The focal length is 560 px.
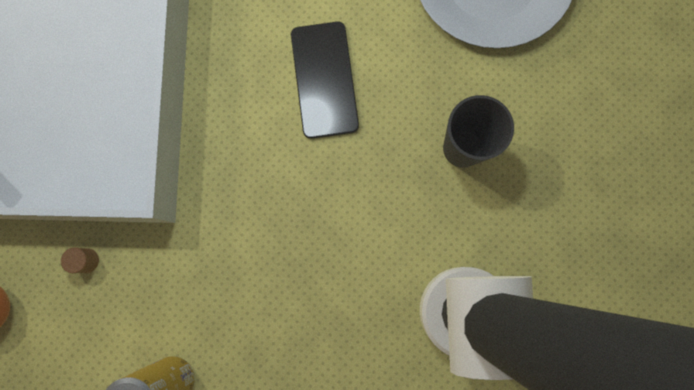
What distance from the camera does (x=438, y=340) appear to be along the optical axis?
62.6 cm

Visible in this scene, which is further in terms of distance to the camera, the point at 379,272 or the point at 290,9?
the point at 290,9

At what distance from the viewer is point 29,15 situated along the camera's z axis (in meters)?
0.721

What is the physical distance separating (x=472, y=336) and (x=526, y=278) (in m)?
0.078

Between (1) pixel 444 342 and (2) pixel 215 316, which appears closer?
(1) pixel 444 342

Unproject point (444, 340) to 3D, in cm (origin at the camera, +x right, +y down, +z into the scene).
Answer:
(10.8, 16.1, 62.5)

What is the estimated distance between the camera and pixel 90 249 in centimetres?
67.6

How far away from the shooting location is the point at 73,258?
0.649 meters

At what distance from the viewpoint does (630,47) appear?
27.41 inches

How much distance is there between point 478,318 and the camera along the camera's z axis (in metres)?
0.451

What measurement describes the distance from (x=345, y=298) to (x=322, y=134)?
20.0 cm

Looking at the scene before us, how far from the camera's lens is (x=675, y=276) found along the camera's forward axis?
66.1 cm

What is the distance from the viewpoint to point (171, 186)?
0.669 meters

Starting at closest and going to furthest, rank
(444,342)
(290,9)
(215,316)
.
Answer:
(444,342) < (215,316) < (290,9)

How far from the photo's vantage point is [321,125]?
27.04 inches

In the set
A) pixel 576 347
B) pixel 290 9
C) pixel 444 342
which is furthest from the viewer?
pixel 290 9

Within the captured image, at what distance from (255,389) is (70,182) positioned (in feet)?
1.115

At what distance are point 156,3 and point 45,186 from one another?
10.53 inches

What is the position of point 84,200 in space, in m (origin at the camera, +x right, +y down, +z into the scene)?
(-0.322, 0.006, 0.689)

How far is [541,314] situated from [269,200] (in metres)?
0.413

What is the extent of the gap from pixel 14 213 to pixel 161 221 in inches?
6.05

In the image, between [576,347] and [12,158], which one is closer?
[576,347]

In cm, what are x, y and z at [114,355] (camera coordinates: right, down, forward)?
(-27.6, 19.1, 66.8)
